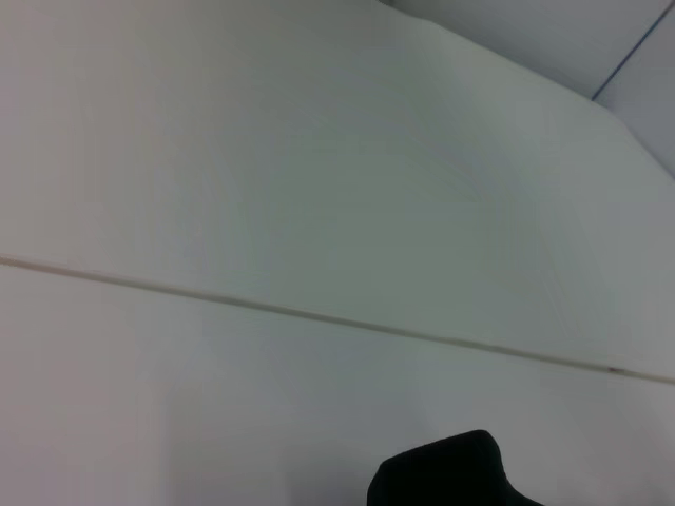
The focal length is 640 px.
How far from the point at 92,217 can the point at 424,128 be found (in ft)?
1.19

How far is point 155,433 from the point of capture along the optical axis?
9.14 inches

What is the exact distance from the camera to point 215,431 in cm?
24.6

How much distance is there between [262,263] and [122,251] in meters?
0.07

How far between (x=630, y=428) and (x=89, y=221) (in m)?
0.34

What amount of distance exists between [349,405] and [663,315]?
0.39 metres

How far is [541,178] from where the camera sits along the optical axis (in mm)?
646

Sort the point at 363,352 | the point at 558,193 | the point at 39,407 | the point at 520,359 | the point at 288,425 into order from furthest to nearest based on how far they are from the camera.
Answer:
the point at 558,193 → the point at 520,359 → the point at 363,352 → the point at 288,425 → the point at 39,407

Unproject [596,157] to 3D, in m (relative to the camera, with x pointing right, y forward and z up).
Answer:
(0.329, 0.802, 0.123)

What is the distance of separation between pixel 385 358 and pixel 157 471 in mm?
138

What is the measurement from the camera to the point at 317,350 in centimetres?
30.6

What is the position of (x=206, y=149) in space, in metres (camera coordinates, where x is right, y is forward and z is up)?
(-0.073, 0.378, 0.063)

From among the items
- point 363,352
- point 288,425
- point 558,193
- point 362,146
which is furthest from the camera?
point 558,193

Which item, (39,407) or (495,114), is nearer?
(39,407)

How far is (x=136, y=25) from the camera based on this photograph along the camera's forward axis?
441 mm

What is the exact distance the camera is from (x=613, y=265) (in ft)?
1.91

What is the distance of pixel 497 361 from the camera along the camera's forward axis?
378 millimetres

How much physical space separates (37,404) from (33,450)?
0.02 metres

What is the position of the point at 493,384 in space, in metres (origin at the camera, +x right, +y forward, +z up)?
(0.091, 0.360, -0.071)

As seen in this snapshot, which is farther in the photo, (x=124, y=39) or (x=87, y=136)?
(x=124, y=39)

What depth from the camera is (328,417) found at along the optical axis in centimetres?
27.9

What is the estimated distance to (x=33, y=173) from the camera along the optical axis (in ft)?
0.96

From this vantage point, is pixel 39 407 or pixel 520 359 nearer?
pixel 39 407
